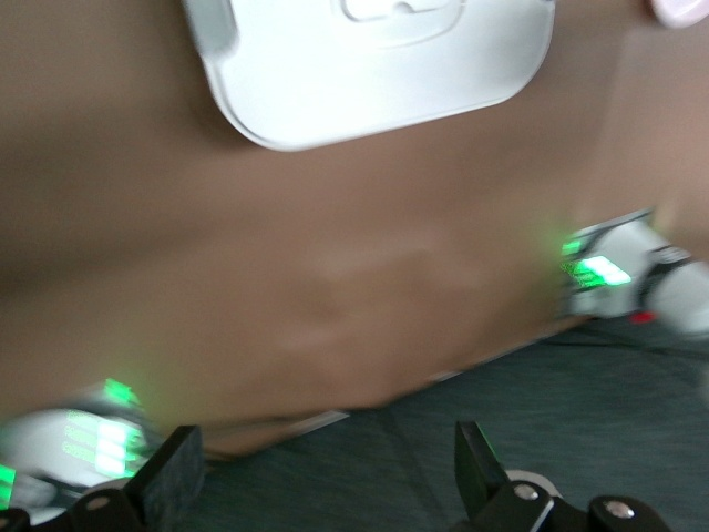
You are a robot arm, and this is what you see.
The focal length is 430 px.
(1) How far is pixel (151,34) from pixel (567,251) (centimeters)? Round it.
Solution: About 78 cm.
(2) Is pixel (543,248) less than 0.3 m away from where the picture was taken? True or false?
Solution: False.
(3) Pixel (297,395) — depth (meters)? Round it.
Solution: About 0.79 m.
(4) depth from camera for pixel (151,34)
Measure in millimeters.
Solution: About 434 mm.
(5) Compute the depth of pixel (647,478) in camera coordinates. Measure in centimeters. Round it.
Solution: About 76 cm.
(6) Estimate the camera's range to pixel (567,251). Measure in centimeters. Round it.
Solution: About 86 cm.
